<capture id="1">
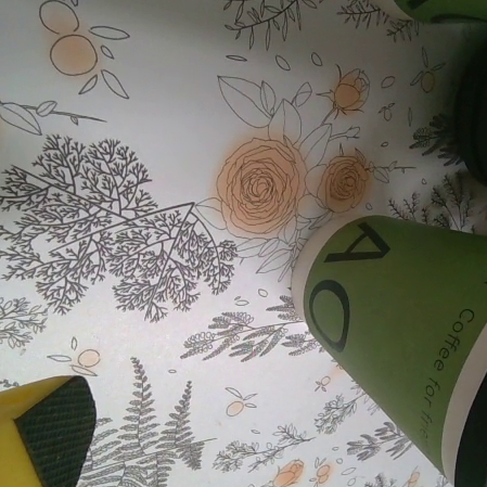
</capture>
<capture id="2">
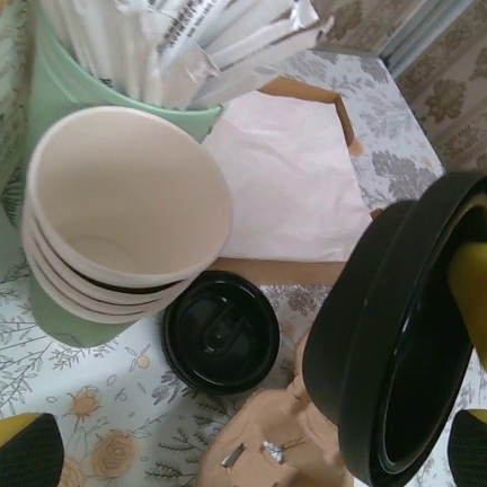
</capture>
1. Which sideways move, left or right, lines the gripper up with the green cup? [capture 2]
Left
